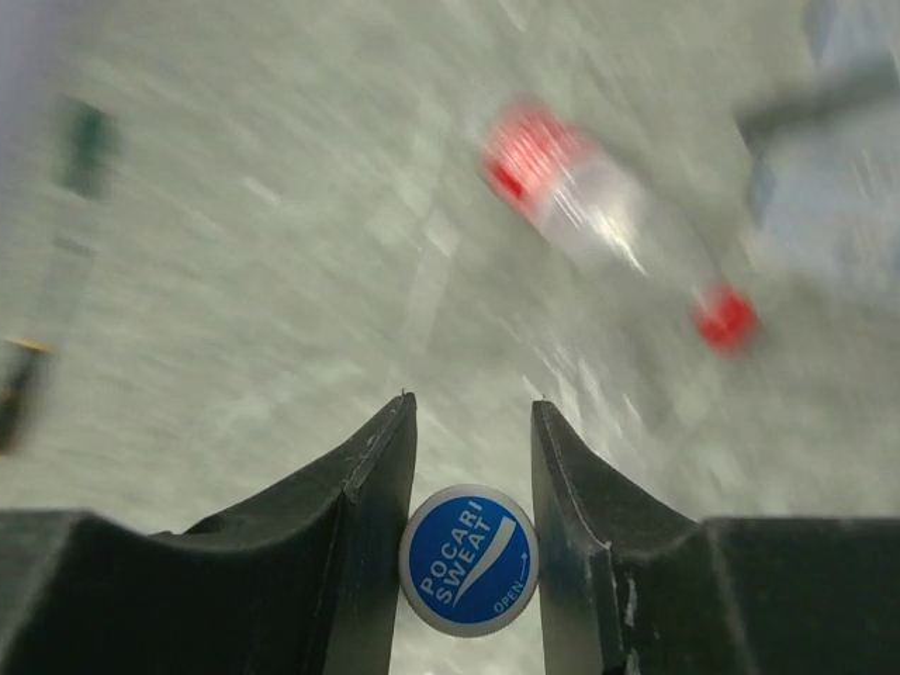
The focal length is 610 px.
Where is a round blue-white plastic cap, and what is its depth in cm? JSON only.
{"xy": [470, 544], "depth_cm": 12.5}
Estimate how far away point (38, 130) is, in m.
0.618
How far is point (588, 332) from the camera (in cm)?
39.4
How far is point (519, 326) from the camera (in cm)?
41.0
